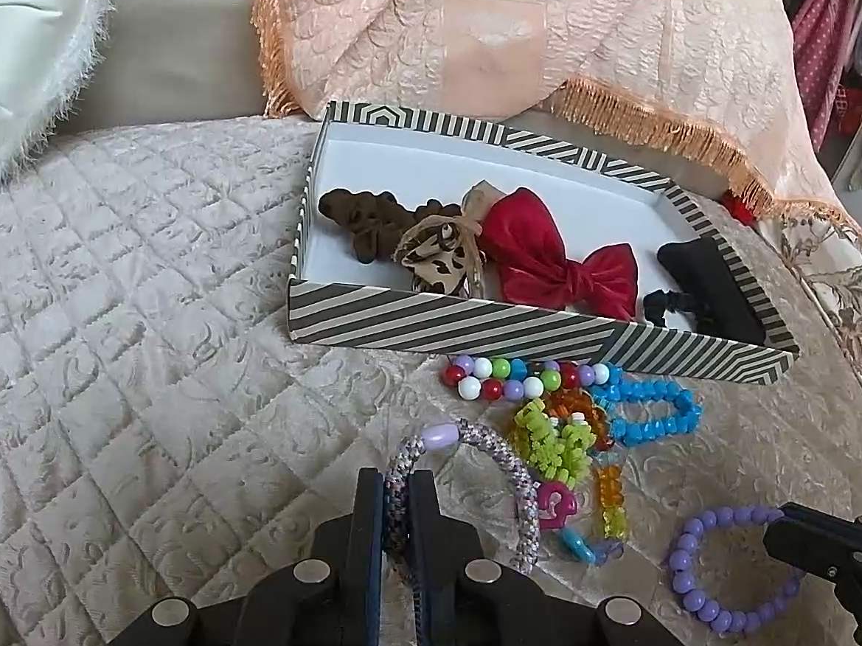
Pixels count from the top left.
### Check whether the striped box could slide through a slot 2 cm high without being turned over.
No

